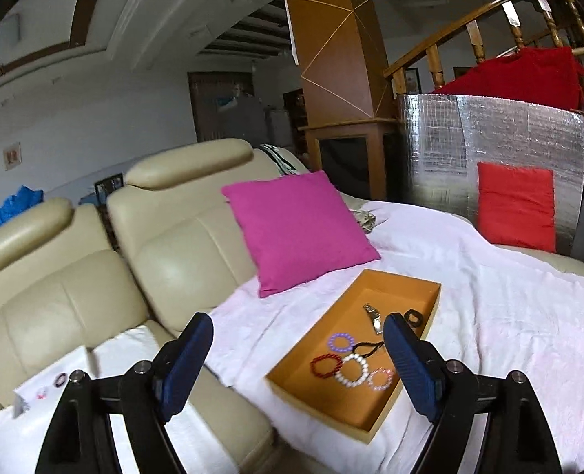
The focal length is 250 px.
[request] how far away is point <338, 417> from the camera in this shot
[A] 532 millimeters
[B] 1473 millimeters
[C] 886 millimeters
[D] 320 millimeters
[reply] [D]
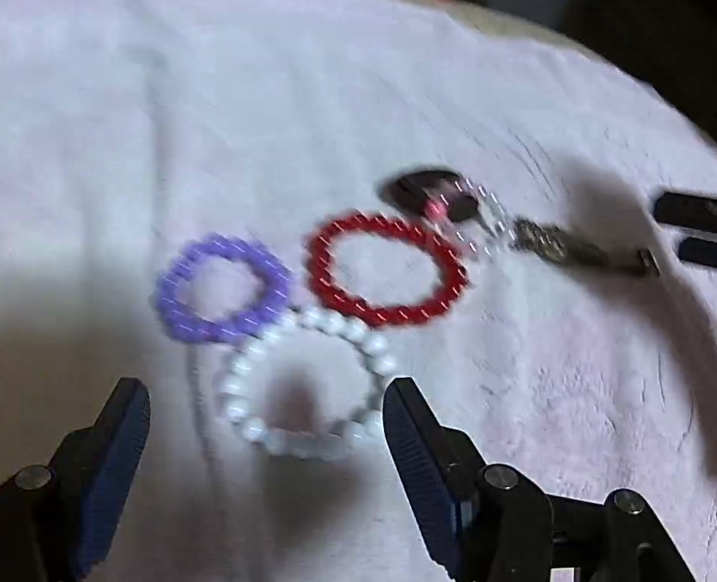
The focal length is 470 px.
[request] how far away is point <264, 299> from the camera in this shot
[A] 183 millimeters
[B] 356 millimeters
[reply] [A]
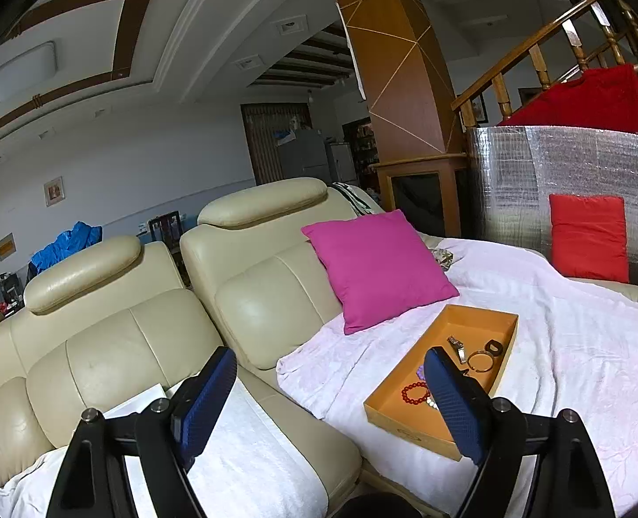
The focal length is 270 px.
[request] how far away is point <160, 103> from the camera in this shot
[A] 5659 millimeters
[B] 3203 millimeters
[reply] [B]
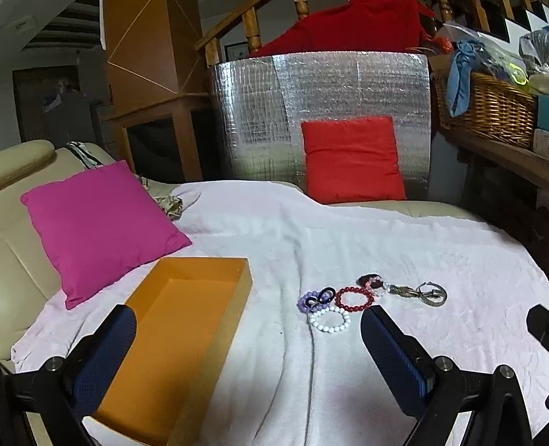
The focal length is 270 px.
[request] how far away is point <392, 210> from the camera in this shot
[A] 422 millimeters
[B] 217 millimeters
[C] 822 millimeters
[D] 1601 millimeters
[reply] [C]
